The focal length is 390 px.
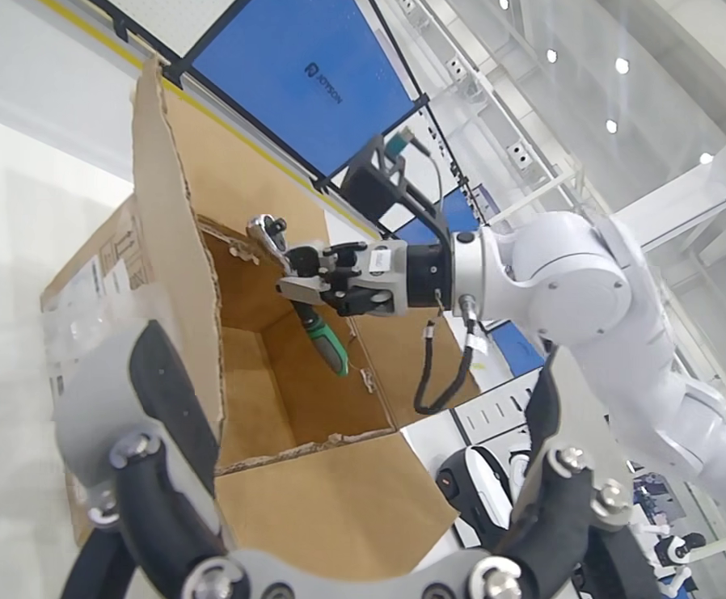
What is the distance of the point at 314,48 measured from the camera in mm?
2366

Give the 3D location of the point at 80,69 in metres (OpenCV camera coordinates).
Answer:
(-1.174, -0.958, 1.583)

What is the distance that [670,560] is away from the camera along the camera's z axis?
3.515 meters

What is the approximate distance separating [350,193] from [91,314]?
236 millimetres

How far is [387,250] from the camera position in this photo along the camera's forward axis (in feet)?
1.166

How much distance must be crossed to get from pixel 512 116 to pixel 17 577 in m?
7.263

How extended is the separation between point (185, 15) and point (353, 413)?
7.574 ft

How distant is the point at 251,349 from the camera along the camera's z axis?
0.573 m

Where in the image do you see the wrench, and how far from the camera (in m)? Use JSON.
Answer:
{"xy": [326, 344], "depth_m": 0.410}

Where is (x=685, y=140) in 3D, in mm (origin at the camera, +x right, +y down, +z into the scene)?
(4026, -1997, 4790)

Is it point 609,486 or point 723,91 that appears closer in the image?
point 609,486

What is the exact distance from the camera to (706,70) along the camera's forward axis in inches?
169.84

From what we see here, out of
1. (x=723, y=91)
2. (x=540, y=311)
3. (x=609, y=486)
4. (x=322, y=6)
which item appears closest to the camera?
(x=609, y=486)

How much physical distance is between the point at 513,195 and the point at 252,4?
5.189m

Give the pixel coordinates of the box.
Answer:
(170, 170)

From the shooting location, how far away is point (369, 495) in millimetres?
346

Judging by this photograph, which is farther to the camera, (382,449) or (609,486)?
(382,449)

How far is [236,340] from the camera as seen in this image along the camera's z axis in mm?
558

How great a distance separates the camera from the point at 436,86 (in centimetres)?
595.0
